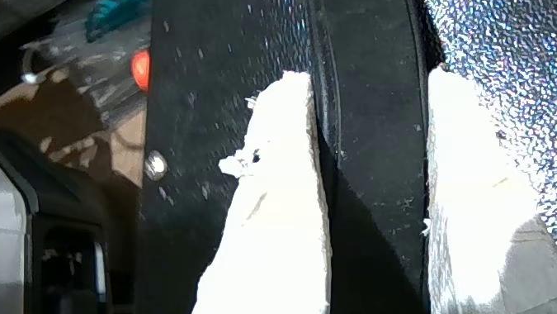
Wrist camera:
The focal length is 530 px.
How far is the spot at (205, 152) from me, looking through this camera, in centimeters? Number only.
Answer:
15.2
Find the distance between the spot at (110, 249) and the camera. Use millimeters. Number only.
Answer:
480
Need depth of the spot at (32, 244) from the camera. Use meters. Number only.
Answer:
0.420
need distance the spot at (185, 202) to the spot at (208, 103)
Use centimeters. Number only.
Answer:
2.9
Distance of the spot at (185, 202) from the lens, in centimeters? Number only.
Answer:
15.1
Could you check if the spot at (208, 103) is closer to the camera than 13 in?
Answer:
yes
